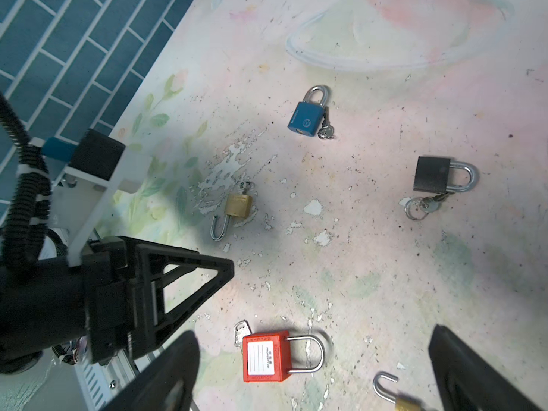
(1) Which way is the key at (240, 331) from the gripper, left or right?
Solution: left
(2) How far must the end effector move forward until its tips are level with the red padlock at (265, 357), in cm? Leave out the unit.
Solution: 9.4
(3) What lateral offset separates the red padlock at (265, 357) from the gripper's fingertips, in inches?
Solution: 1.7 left
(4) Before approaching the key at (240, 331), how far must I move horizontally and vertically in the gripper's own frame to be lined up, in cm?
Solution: 7.7 left, 16.7 down
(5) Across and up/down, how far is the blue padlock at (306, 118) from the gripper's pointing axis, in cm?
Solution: 0.2 left, 3.0 up
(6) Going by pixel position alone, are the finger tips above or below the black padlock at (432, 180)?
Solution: below
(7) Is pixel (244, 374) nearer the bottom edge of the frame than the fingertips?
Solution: yes
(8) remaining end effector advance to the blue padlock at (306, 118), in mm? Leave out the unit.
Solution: 257
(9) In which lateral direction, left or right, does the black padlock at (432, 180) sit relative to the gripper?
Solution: right
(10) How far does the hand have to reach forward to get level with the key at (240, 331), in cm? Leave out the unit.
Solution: 13.1
